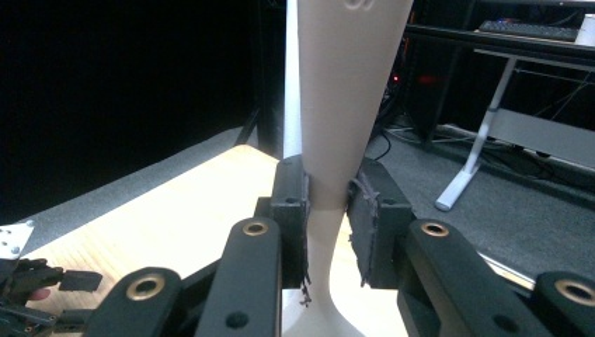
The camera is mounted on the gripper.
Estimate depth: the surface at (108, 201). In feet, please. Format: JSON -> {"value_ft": 4.5}
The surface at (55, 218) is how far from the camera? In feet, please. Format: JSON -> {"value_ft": 4.2}
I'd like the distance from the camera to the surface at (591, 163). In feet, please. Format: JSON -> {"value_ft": 4.2}
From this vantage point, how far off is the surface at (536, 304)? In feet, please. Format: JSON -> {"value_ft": 0.2}
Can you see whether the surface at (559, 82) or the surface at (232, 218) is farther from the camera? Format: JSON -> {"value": "surface at (559, 82)"}
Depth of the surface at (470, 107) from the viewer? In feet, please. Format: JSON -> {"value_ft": 6.4}
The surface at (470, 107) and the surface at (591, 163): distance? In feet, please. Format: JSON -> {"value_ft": 2.5}
